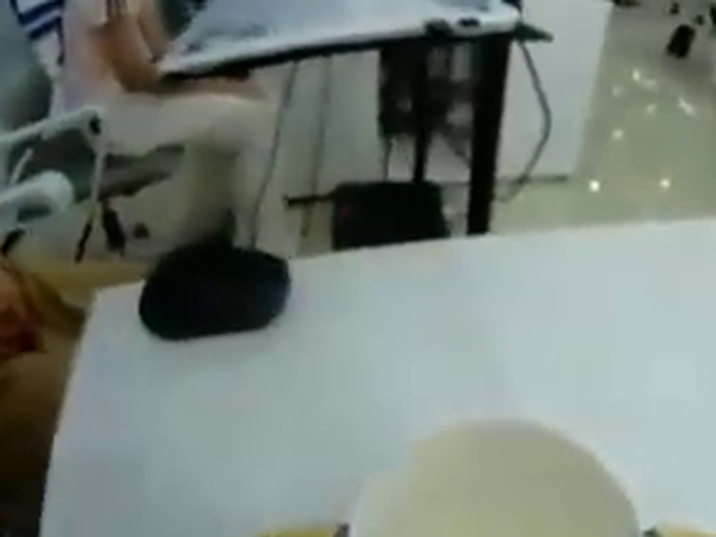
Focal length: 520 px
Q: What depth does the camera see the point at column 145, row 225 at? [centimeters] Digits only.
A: 131.1
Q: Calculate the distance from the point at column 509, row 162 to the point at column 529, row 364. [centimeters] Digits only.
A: 177.3
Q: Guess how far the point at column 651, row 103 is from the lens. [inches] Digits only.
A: 110.5
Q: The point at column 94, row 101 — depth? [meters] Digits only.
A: 1.062
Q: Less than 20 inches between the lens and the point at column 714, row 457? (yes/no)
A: yes
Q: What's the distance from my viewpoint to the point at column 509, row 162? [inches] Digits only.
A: 75.3
